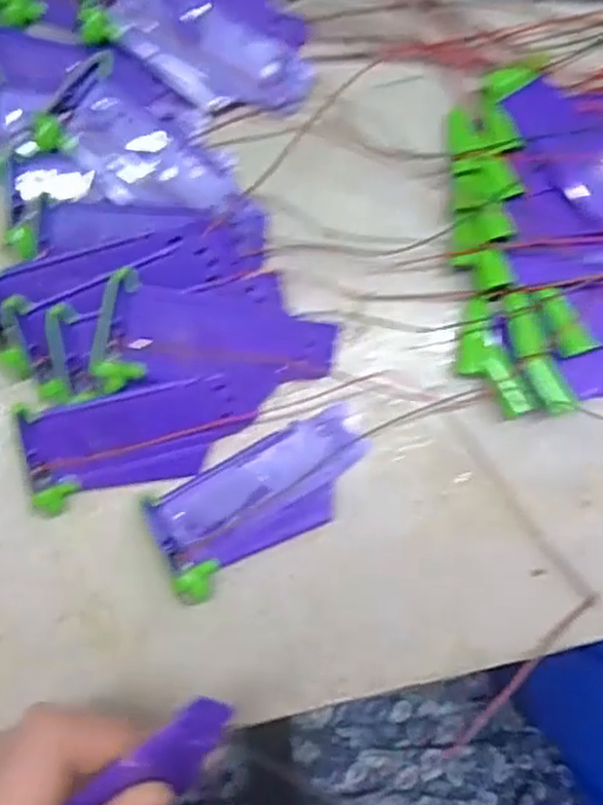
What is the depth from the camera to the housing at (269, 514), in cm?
26.9
